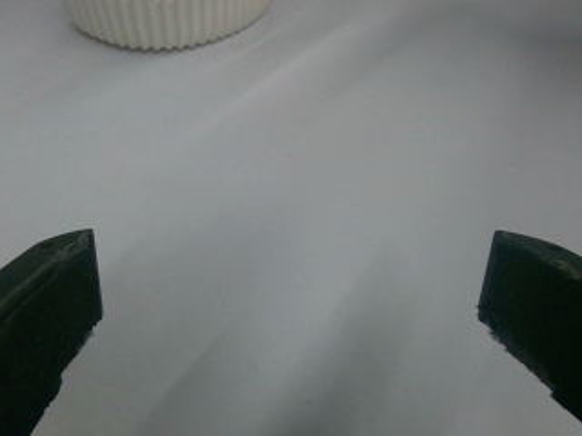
Which lies at the greater depth: the surface at (333,138) or the surface at (266,416)?
The surface at (333,138) is further away.
Estimate the distance between the camera and the surface at (448,44). Roughly is fine.
28 cm, roughly.
is the surface at (428,113) more distant from the lens than the surface at (262,289)
Yes.
please estimate depth for the surface at (95,191)
Roughly is fine.
About 17 cm.
